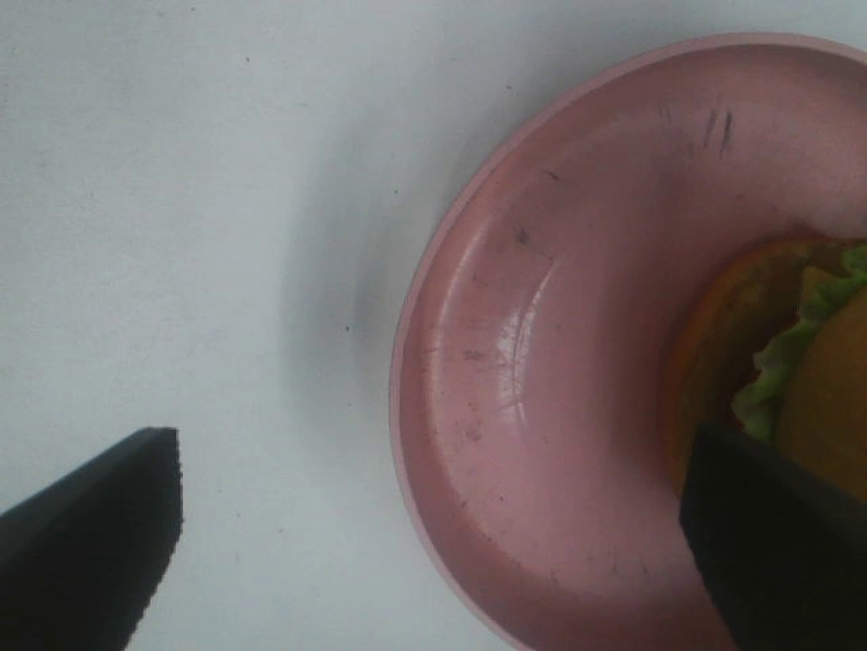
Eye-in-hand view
Is the pink plate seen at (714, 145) inside 250 mm of the manipulator's finger tips?
Options: Yes | No
=> Yes
Please check if the fingers are aligned to the burger within 45 mm.
Options: Yes | No
=> No
if the hand moves 100 mm straight ahead, does it still fall short of the burger
Options: No | Yes
=> No
